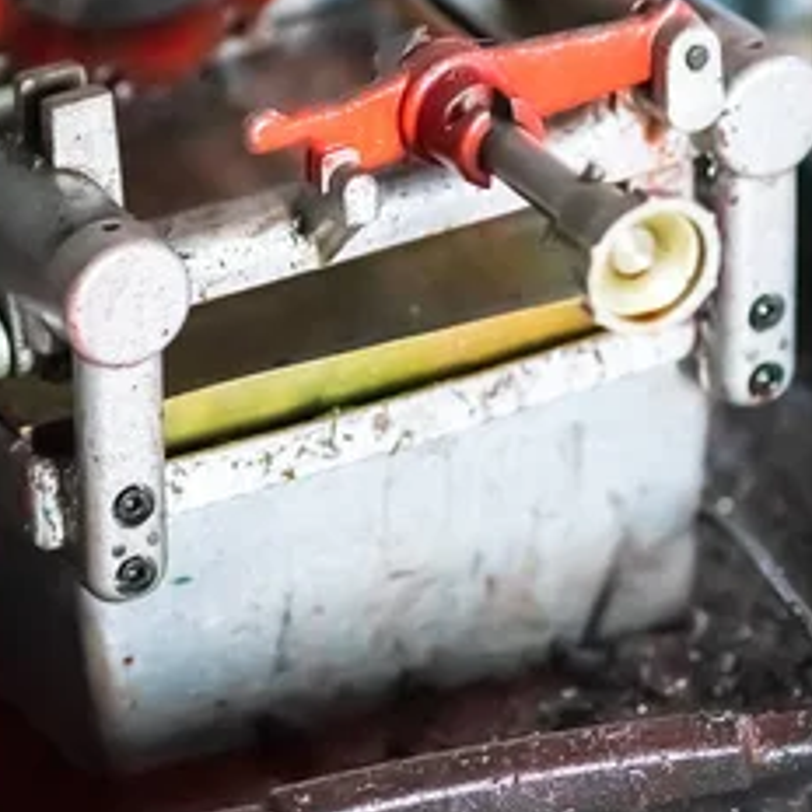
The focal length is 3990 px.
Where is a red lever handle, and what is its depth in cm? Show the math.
Position in the image: (467, 96)
Endpoints: (253, 152), (677, 8)
Span in pixels = √((677 - 253)² + (152 - 8)²) = 448 px
Actual span ≈ 14.6 cm
Depth = focal length · actual span / span in pixels = 3990 · 14.6 / 448 = 130.0 cm
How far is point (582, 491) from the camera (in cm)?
147.5
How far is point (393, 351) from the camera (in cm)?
140.5
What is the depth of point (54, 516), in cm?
133.8
